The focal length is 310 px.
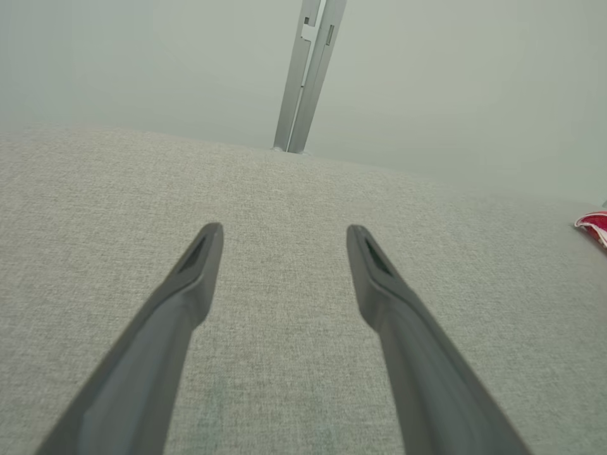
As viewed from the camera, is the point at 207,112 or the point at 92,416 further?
the point at 207,112

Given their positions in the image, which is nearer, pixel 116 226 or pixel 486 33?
pixel 116 226

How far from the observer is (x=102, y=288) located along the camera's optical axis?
6.69 inches

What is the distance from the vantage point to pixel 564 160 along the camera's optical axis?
793mm

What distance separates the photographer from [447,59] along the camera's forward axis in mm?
623

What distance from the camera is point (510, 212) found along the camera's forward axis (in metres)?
0.380

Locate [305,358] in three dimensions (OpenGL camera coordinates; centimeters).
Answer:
(0.1, -7.2, -17.3)

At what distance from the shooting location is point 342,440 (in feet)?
0.487

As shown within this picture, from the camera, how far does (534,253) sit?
0.318 meters

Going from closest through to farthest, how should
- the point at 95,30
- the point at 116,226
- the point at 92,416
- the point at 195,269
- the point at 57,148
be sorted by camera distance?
the point at 92,416 < the point at 195,269 < the point at 116,226 < the point at 57,148 < the point at 95,30

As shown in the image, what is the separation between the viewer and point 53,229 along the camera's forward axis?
19.2cm

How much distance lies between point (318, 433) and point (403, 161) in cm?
69.7

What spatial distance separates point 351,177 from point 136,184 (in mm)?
223

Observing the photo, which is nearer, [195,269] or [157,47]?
[195,269]

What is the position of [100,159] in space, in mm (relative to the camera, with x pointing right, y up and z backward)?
(-190, 64, -273)

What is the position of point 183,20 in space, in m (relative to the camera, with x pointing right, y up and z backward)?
(-0.213, 0.371, -0.519)

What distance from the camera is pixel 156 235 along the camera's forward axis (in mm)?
212

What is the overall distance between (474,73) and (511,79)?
8.5 centimetres

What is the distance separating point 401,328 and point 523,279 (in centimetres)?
26.4

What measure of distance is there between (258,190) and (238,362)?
0.168 m

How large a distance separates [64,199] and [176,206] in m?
0.083

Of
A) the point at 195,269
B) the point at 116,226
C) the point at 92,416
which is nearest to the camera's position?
the point at 92,416

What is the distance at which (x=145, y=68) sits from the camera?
55.4cm
